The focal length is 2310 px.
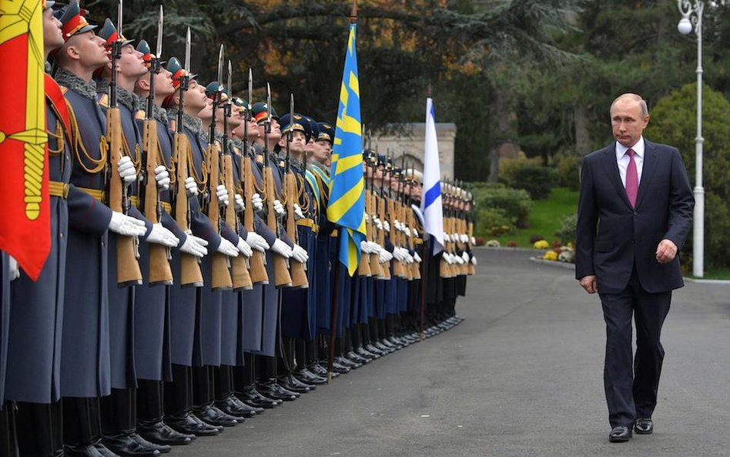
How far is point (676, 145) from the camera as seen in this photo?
53.7m

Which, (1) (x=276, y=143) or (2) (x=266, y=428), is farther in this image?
(1) (x=276, y=143)

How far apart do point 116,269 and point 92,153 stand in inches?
23.8

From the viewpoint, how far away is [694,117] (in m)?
53.9

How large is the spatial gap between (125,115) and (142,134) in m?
0.14

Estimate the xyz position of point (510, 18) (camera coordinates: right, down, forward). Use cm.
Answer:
(212, -305, 3342)

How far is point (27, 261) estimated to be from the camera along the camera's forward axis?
841 centimetres

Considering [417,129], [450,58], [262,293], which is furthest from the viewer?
[417,129]

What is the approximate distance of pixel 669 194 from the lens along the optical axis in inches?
504

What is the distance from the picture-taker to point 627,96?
12941 mm

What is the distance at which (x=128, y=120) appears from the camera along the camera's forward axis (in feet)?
38.2

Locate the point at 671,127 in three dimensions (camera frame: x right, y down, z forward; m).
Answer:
(7.14, -2.35, 53.79)

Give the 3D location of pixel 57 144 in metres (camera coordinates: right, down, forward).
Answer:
(-1.34, -0.37, 10.08)

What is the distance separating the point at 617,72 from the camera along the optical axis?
7550cm

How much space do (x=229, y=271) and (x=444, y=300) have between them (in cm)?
1771

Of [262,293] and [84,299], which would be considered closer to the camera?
[84,299]

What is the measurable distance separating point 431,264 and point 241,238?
49.2ft

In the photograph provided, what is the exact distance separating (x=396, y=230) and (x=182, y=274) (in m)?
12.4

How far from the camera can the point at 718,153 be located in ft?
177

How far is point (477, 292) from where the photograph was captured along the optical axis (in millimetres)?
43968

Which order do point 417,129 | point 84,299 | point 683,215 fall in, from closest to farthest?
point 84,299, point 683,215, point 417,129

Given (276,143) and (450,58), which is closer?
(276,143)

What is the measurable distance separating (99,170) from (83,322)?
2.41ft
